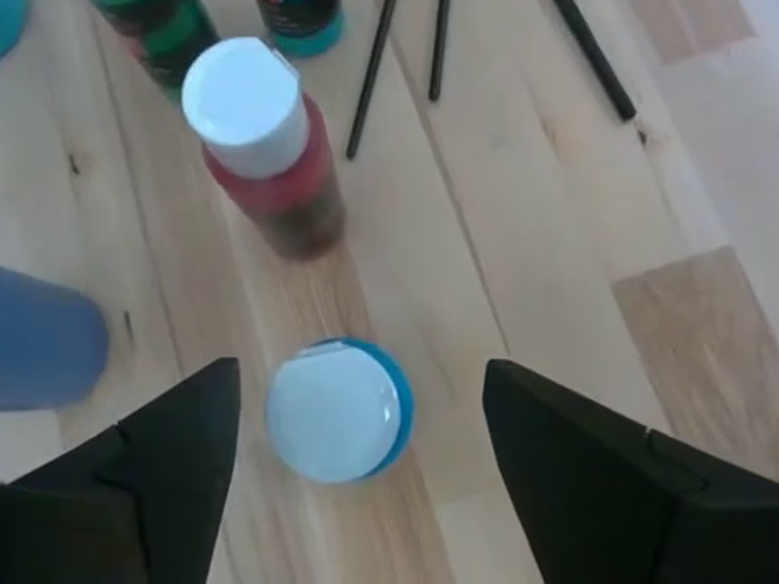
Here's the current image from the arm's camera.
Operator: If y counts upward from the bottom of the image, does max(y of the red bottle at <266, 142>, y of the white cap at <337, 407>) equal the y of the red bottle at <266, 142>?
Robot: yes
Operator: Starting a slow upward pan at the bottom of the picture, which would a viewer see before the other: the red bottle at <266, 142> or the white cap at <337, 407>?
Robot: the white cap
